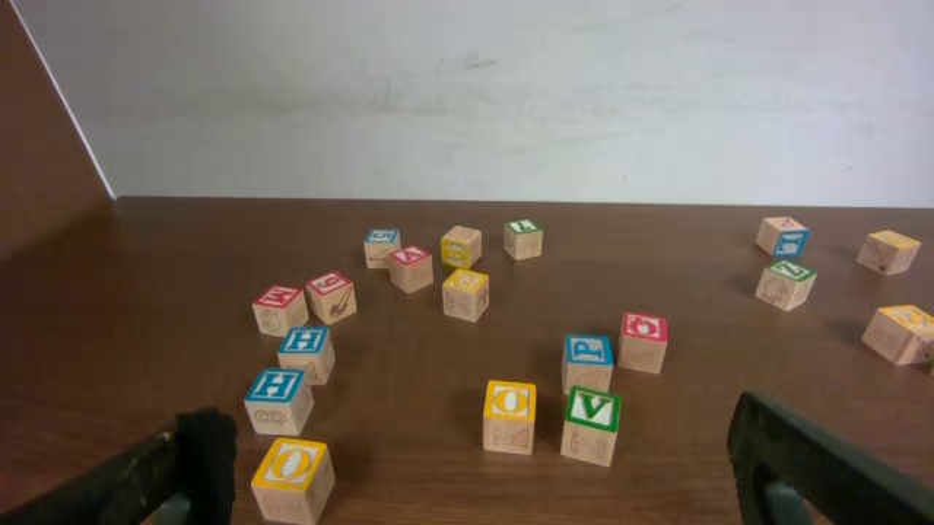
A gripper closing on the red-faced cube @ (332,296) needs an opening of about 3.8 cm.
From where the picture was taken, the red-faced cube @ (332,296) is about 39.6 cm away.
